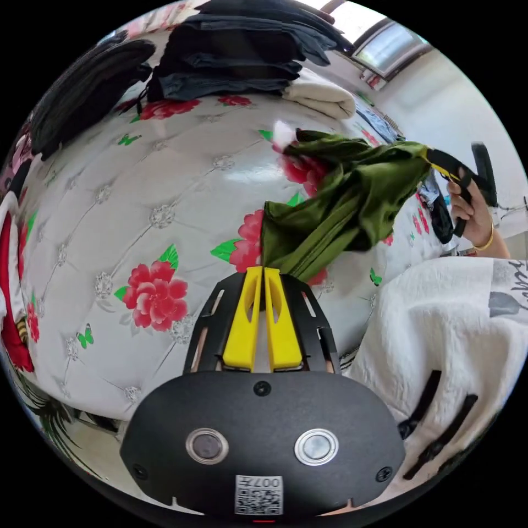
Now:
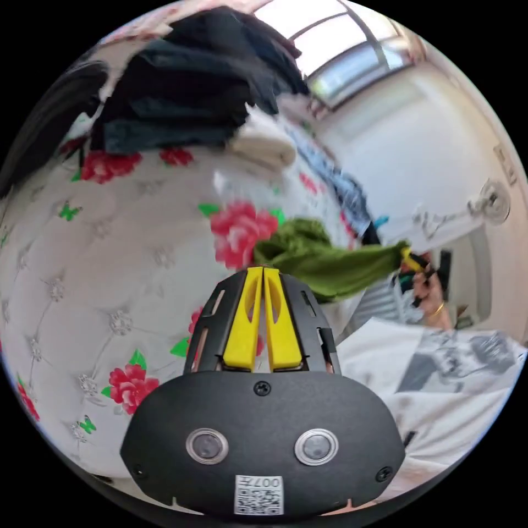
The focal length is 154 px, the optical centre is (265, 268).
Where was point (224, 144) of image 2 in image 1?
[280, 94]
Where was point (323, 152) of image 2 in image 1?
[384, 120]
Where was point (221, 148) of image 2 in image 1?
[278, 96]
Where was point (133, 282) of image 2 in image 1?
[185, 181]
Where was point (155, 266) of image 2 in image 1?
[212, 169]
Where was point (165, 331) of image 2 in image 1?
[210, 229]
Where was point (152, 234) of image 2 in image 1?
[211, 146]
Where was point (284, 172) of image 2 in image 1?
[345, 122]
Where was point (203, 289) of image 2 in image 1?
[261, 194]
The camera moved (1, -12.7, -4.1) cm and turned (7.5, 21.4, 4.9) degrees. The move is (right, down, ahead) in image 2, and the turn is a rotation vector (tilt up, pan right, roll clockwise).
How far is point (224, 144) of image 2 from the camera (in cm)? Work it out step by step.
In image 1: (280, 94)
Lens distortion: too large to triangulate
Depth: about 43.2 cm
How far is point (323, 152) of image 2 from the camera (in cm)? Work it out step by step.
In image 1: (384, 120)
Lens distortion: too large to triangulate
Depth: about 157.1 cm
